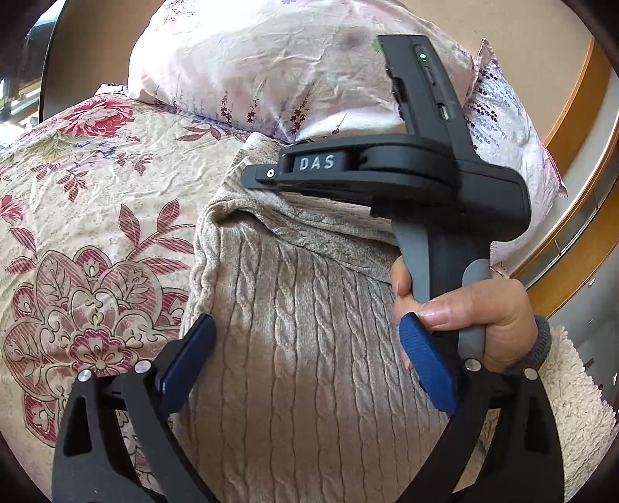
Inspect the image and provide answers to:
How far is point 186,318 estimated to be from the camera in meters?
0.11

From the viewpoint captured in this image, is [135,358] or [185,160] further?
[185,160]

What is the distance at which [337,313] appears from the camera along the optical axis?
15.3cm

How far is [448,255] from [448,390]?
0.07m

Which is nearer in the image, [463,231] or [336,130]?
[463,231]

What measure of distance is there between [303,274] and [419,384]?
12.1 centimetres

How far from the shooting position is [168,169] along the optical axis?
0.18 metres

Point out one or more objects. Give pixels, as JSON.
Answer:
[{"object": "cable-knit sweater", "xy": [310, 348]}]

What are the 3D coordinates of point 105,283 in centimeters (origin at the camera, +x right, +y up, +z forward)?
(-11.0, -1.7, 9.3)

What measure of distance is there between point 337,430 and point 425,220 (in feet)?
0.39

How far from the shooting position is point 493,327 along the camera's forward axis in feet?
0.30

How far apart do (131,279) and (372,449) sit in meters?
0.17

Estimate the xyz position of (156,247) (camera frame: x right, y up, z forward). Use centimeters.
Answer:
(-9.5, 0.3, 12.7)

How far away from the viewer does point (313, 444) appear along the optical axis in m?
0.09

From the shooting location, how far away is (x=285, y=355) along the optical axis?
0.12m

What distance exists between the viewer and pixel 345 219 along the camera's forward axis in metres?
0.17

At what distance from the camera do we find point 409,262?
121 millimetres

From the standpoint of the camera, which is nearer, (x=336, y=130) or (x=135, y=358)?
(x=135, y=358)
